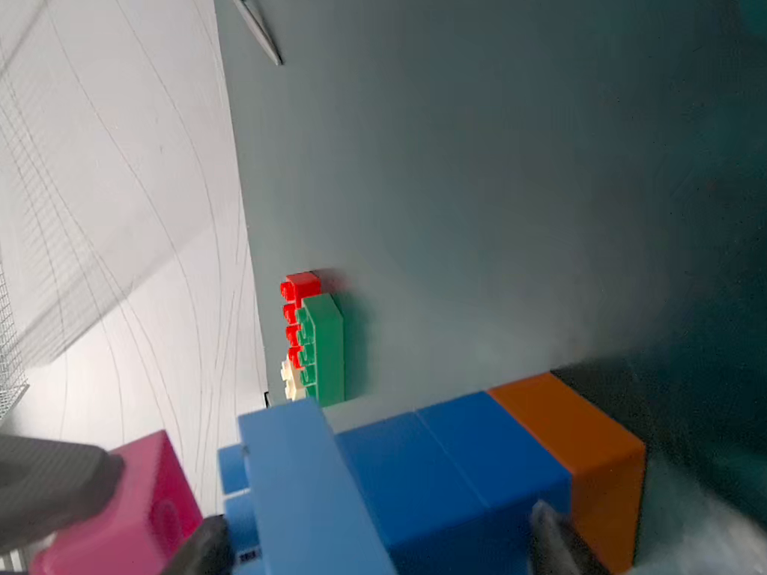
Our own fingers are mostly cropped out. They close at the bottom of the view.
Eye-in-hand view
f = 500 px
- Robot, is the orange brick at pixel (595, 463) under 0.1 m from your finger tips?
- Yes
